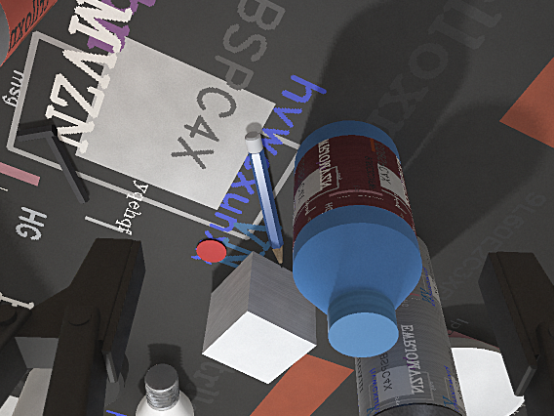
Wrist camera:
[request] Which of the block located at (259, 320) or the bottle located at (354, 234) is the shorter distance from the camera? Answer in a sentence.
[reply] Checking the block located at (259, 320) against the bottle located at (354, 234), the one with less depth is the bottle.
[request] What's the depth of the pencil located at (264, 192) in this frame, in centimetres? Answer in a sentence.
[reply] The distance from the camera to the pencil located at (264, 192) is 35.9 cm.
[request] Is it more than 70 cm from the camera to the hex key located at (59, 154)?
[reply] no
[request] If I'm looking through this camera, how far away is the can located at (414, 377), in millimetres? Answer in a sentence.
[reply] From the viewpoint of this photo, the can located at (414, 377) is 293 mm away.
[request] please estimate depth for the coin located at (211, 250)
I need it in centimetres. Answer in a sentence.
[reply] Seen from the camera, the coin located at (211, 250) lies at a depth of 39.9 cm.
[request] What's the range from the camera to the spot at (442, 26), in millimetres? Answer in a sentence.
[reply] From where the picture was taken, the spot at (442, 26) is about 300 mm away.
